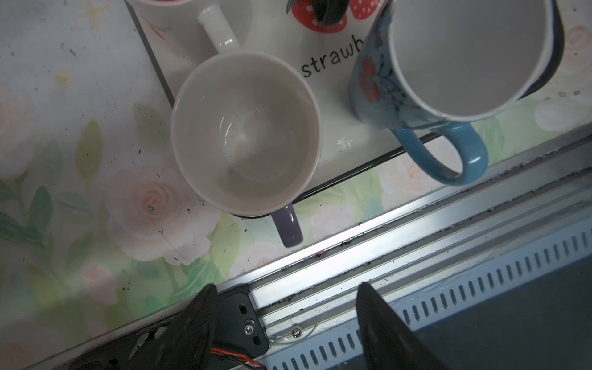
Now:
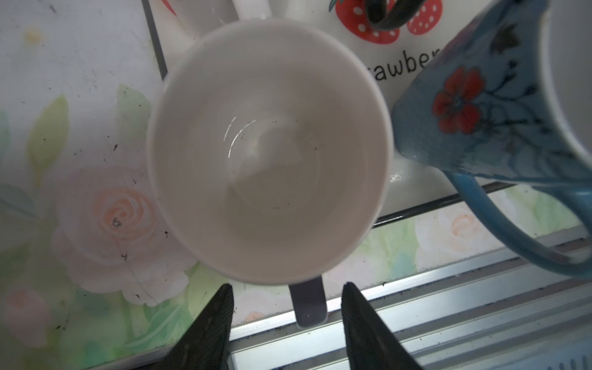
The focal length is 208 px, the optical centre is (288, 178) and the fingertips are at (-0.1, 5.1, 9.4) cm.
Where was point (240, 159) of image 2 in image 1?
[234, 145]
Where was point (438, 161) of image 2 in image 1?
[381, 122]
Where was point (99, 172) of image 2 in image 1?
[131, 173]
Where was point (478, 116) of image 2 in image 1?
[378, 89]
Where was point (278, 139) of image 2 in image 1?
[261, 124]
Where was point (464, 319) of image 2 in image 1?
[427, 242]
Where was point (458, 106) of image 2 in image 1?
[369, 83]
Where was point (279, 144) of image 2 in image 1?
[262, 128]
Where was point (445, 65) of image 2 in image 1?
[362, 54]
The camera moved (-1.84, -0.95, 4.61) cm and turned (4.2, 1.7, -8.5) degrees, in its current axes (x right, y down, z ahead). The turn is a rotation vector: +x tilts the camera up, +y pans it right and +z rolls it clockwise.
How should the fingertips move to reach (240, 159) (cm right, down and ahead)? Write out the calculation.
In image 1: (234, 145)
Lens distortion: small
Corrected for the turn = (234, 145) rotated by (-4.2, -1.7, 8.5) degrees = (232, 152)
Disparity in x = 232 - 240 = -8 px, too small to triangulate
Depth by eye ≈ 15.2 cm
Right of the camera = (x - centre x) · depth / focal length = (240 - 288) · 15.2 / 208 = -3.5 cm
Down from the camera = (y - centre y) · depth / focal length = (159 - 178) · 15.2 / 208 = -1.4 cm
From the fingertips = (right, down, depth) - fingertips = (-3.5, -1.4, 15.2) - (-0.1, 5.1, 9.4) = (-3.4, -6.5, 5.8) cm
Between the fingers? no
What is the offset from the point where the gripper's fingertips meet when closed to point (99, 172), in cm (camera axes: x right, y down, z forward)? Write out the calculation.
In image 1: (131, 173)
Lens distortion: small
Corrected for the turn = (131, 173) rotated by (-4.2, -1.7, 8.5) degrees = (123, 164)
Disparity in x = 123 - 99 = 24 px
Pixels from centre = 123 - 288 = -165 px
Depth = (focal length · move right - pixels from centre · move ahead) / disparity = (208 · (-1.84) - (-165) · 4.61) / 24 = (-382.72 - (-760.65)) / 24 = 377.93 / 24 = 15.7 cm
Right of the camera = (x - centre x) · depth / focal length = (99 - 288) · 15.7 / 208 = -14.3 cm
Down from the camera = (y - centre y) · depth / focal length = (172 - 178) · 15.7 / 208 = -0.5 cm
From the fingertips = (right, down, depth) - fingertips = (-14.3, -0.5, 15.7) - (-0.1, 5.1, 9.4) = (-14.2, -5.6, 6.3) cm
Between the fingers? no
